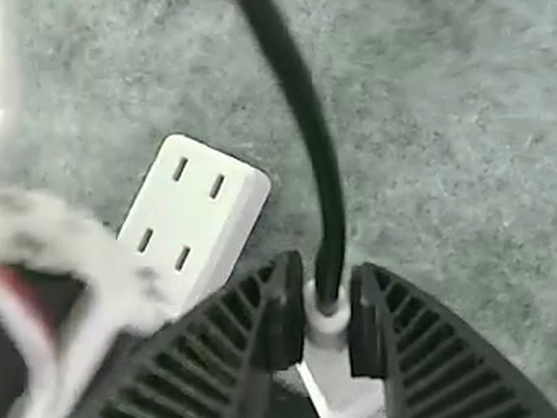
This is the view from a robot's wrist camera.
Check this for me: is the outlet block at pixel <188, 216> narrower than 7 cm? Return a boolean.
True
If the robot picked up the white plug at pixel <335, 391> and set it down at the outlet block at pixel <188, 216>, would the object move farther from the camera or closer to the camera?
farther
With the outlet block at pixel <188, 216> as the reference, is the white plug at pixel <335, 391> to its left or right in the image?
right
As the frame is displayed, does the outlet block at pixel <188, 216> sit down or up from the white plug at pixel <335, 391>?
up
